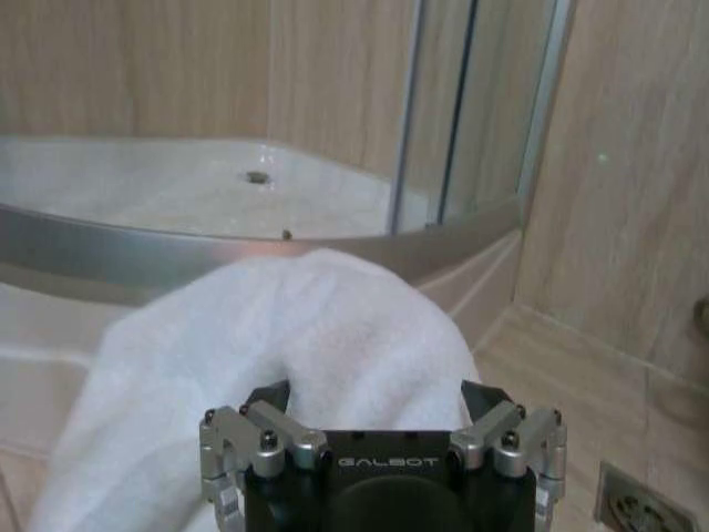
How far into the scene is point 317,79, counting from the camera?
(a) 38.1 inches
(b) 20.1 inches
a
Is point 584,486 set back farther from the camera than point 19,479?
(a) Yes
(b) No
a
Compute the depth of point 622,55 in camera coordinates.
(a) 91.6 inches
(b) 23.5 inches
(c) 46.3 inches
b
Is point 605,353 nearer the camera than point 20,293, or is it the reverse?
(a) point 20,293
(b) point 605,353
a
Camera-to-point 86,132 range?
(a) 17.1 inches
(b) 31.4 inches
b
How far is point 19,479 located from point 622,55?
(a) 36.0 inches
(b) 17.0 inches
a
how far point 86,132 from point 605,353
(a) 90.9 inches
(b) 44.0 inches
b
